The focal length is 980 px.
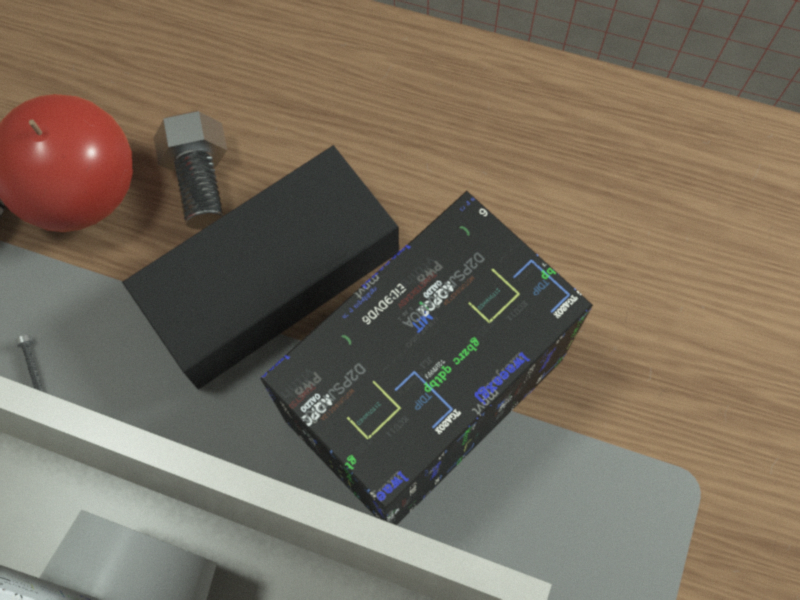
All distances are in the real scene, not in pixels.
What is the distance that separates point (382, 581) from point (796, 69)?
544mm

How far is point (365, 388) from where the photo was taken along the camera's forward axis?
0.387 metres

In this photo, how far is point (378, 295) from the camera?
400 mm

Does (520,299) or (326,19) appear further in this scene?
(326,19)

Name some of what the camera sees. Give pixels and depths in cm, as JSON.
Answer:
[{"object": "box", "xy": [264, 266], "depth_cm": 46.0}]

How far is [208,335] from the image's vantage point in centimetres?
44.9

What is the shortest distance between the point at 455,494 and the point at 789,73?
49.7cm

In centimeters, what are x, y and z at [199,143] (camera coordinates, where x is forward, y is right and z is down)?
(49.0, -10.1, -7.9)

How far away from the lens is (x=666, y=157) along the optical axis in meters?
0.517

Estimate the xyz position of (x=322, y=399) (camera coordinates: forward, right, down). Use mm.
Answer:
(386, -31, 39)

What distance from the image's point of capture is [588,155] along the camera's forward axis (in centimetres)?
51.8

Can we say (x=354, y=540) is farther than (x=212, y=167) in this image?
No

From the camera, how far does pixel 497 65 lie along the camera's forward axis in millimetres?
536

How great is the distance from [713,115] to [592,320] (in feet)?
0.447

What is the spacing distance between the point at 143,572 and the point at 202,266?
14.7cm

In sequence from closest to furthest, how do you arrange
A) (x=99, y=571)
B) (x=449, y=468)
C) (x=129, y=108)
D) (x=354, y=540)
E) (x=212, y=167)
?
(x=354, y=540)
(x=99, y=571)
(x=449, y=468)
(x=212, y=167)
(x=129, y=108)

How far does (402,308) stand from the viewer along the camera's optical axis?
39.8 cm

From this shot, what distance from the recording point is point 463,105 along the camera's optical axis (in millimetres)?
528
